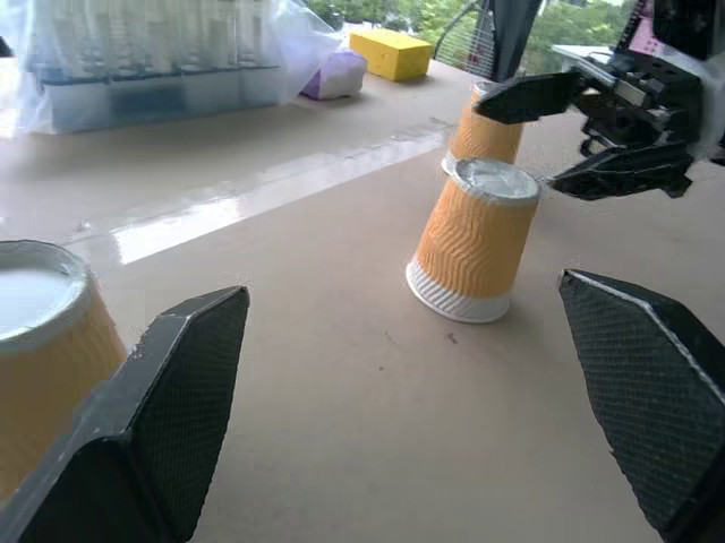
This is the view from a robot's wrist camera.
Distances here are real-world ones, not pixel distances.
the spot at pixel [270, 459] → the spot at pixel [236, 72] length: 398 mm
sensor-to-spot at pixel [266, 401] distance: 207 mm
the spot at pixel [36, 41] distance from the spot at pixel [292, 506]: 398 mm
